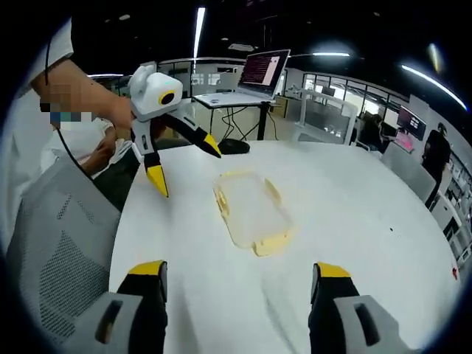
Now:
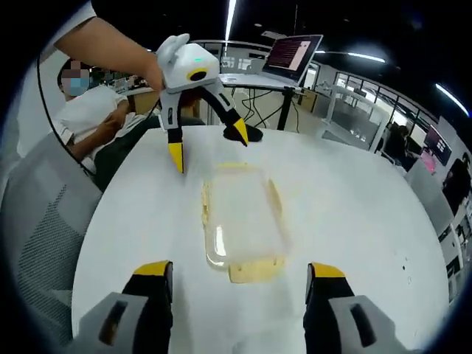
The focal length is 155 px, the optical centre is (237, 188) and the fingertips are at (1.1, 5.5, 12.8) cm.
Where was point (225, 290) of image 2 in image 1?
[252, 262]
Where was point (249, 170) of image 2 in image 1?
[246, 174]
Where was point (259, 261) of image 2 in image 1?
[273, 236]
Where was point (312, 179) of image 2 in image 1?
[298, 175]
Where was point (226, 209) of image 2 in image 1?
[238, 205]
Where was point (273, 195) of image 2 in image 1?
[271, 189]
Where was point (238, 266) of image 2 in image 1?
[261, 242]
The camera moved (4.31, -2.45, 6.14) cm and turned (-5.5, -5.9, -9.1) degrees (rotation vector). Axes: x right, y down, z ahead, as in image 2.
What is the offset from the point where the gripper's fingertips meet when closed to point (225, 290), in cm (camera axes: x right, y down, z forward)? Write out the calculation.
Match in image 1: (252, 262)
Lens distortion: too large to triangulate
Estimated depth ≈ 14.5 cm
Right of the camera ≈ -1.3 cm
Down from the camera ≈ 11.4 cm
From the fingertips = (right, down, depth) − fingertips = (-1.3, 11.4, 14.5) − (1.1, 5.5, 12.8) = (-2.4, 5.9, 1.7) cm
Between the fingers? no
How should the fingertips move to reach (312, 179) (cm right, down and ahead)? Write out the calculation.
Match in image 1: (298, 175)
Lens distortion: too large to triangulate
Estimated depth ≈ 30.7 cm
Right of the camera ≈ 16.2 cm
Down from the camera ≈ -1.9 cm
From the fingertips = (right, down, depth) − fingertips = (16.2, -1.9, 30.7) − (1.1, 5.5, 12.8) = (15.1, -7.4, 17.9) cm
Between the fingers? no
